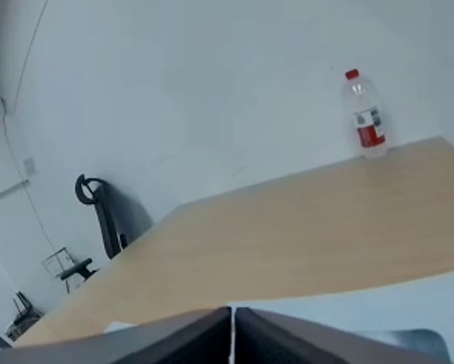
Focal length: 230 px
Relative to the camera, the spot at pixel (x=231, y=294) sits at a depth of 0.34 m.
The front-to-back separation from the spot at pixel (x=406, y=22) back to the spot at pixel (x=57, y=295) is 1.40 m.
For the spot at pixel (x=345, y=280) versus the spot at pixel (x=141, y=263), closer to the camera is the spot at pixel (x=345, y=280).
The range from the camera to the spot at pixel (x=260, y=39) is 0.60 m.
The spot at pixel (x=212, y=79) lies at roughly 0.72 m from the camera.
